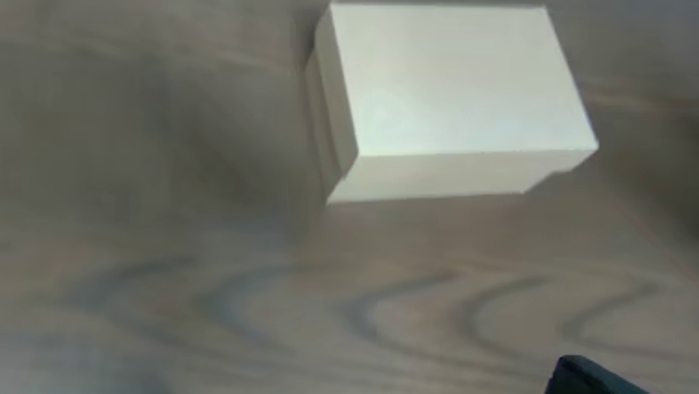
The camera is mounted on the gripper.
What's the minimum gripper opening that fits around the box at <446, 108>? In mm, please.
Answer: About 216 millimeters
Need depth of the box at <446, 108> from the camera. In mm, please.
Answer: About 451 millimeters
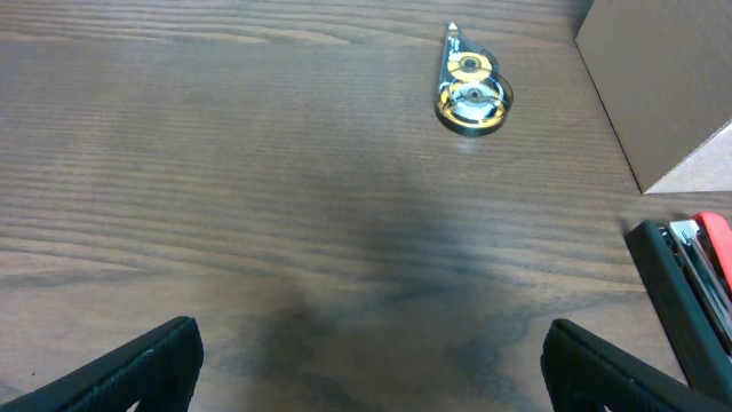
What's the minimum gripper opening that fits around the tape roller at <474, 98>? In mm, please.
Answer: About 44 millimeters
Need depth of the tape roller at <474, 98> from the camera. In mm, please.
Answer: About 228 millimeters
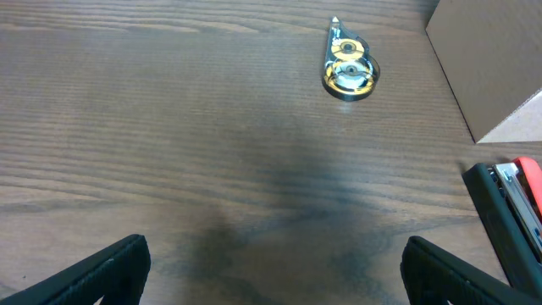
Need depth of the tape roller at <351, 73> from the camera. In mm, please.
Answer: About 228 millimeters
